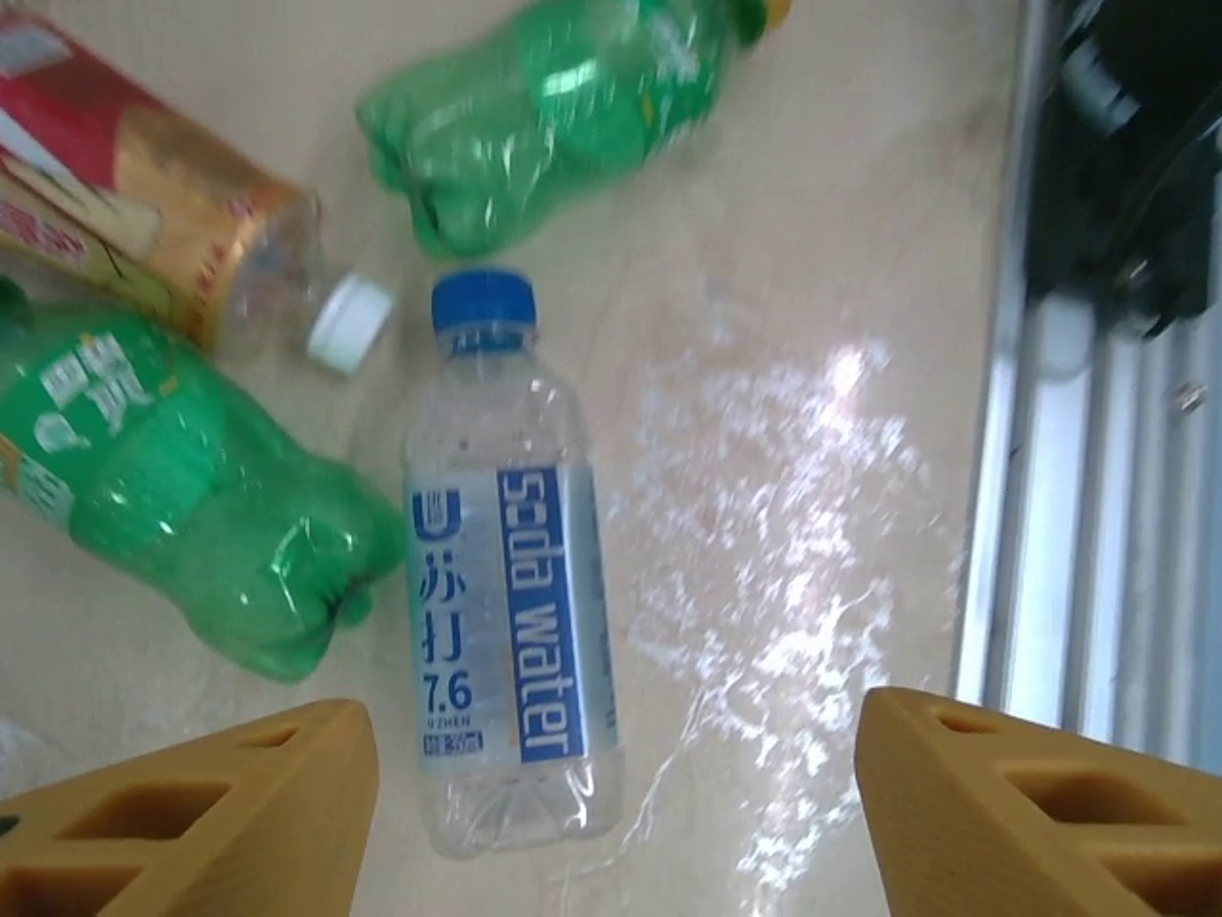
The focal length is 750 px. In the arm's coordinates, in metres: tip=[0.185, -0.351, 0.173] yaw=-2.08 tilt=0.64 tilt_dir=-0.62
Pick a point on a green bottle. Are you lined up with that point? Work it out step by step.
Green bottle: at (134, 447)
Going straight down, the gripper lands at: (575, 657)
Offset right in the picture ≈ -0.115 m
Offset up in the picture ≈ 0.052 m
Picture right, in the arm's axes = (cos(yaw), sin(yaw)) = (cos(-2.08), sin(-2.08)) = (-0.487, -0.873)
Picture up, in the arm's axes = (-sin(yaw), cos(yaw)) = (0.873, -0.487)
Move = offset right × picture right + offset up × picture up = -0.115 × (-0.487, -0.873) + 0.052 × (0.873, -0.487) = (0.101, 0.075) m
Target = tip + move = (0.185, -0.351) + (0.101, 0.075) = (0.286, -0.276) m
Distance to move = √(0.101² + 0.075²) = 0.126 m
Lined up (within 0.02 m)? 0.126 ≥ 0.02, so no
